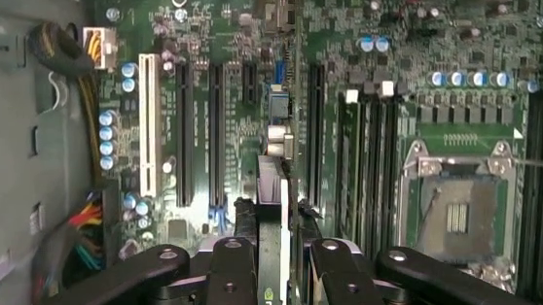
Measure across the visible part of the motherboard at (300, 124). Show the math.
Actual span ≈ 26.9 cm
Endpoints: (101, 124), (526, 124)
Apparent span = 526 - 101 = 425 px
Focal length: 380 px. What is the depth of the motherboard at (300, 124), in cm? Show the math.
Depth = focal length * actual span / apparent span = 380 * 26.9 / 425 = 24.1 cm
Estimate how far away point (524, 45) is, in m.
0.242
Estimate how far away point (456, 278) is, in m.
0.089
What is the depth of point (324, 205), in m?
0.245
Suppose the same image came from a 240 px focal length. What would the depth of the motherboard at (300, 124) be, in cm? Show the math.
Depth = focal length * actual span / apparent span = 240 * 26.9 / 425 = 15.2 cm
